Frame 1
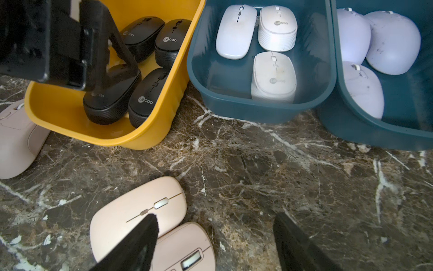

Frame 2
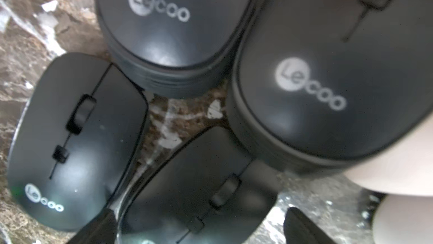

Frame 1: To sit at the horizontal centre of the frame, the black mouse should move right.
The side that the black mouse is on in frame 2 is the left.
